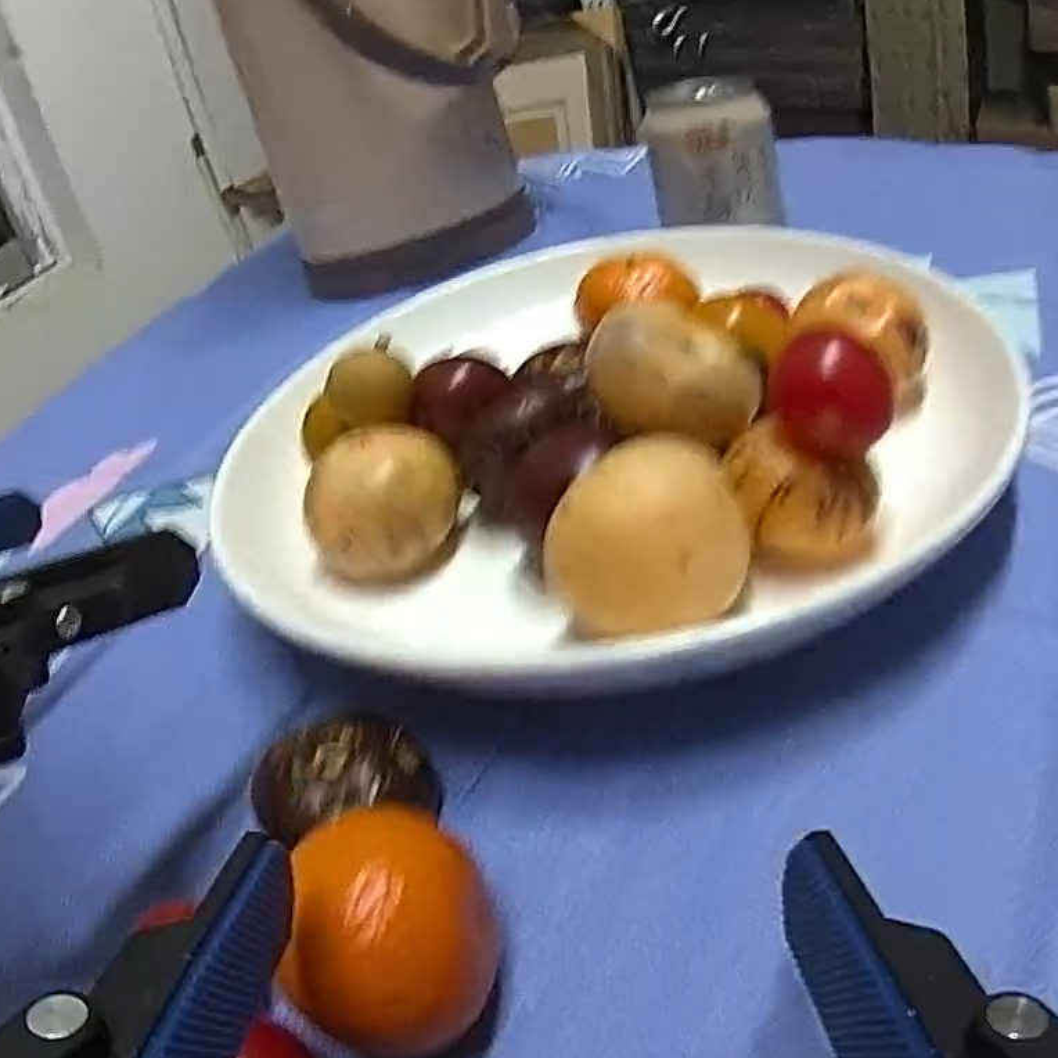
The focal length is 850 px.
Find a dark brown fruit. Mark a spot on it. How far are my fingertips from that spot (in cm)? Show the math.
Where the fingertips would meet: at (541, 866), depth ≈ 12.9 cm
Dark brown fruit: at (352, 760), depth ≈ 18.0 cm
Ahead = object depth − fingertip depth = 18.0 − 12.9 = 5.1 cm
Right of the fingertips ≈ -4.1 cm
Down from the fingertips ≈ -0.9 cm
Distance = √(ahead² + right² + down²) = √(5.1² + (-4.1)² + (-0.9)²) = 6.6 cm
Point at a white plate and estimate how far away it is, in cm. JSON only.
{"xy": [475, 623], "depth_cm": 22.4}
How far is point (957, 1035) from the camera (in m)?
0.071
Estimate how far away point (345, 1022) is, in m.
0.127
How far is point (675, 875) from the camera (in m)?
0.166
